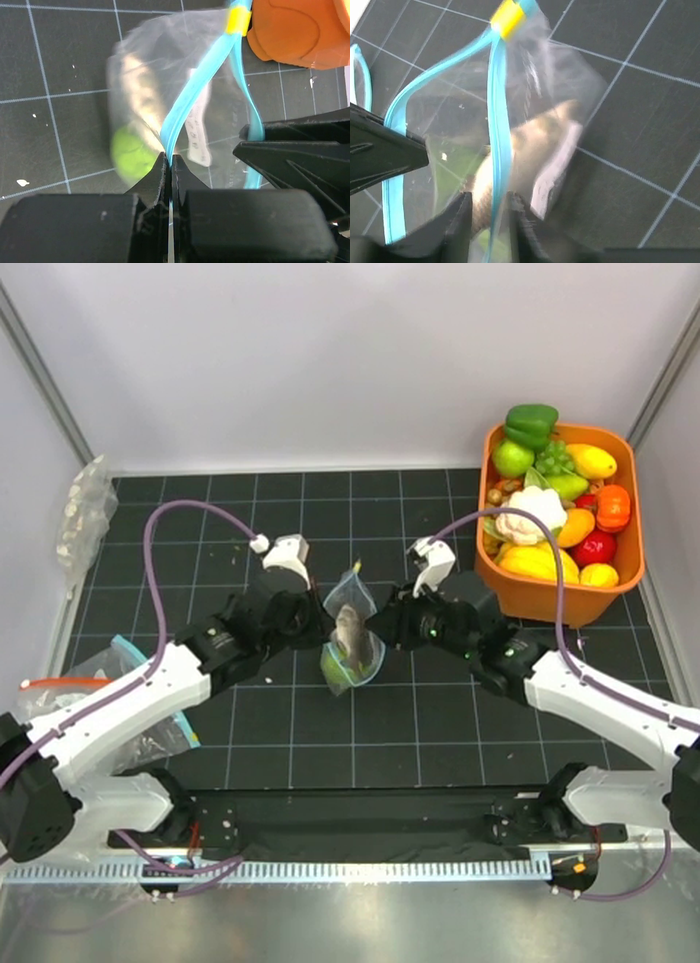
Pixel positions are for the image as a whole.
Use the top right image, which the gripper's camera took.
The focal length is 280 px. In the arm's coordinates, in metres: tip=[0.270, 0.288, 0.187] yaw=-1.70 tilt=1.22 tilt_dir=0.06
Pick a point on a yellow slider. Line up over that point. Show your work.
Yellow slider: at (508, 18)
Spot straight below the gripper: (562, 226)
Error right in the image ≈ 0.022 m (measured parallel to the ground, though from here the point appears left of the landing spot)
Error up in the image ≈ 0.093 m
Image right, in the arm's axes = (cos(yaw), sin(yaw)) = (cos(-1.70), sin(-1.70)) = (-0.129, -0.992)
Image up, in the arm's axes = (-sin(yaw), cos(yaw)) = (0.992, -0.129)
Move = error right · image right + error up · image up = 0.022 · (-0.129, -0.992) + 0.093 · (0.992, -0.129) = (0.089, -0.034) m
Goal = tip + move = (0.270, 0.288) + (0.089, -0.034) = (0.359, 0.254) m
Distance to move = √(0.089² + (-0.034)²) = 0.095 m
Lined up before moving (within 0.02 m)? 0.095 ≥ 0.02, so no
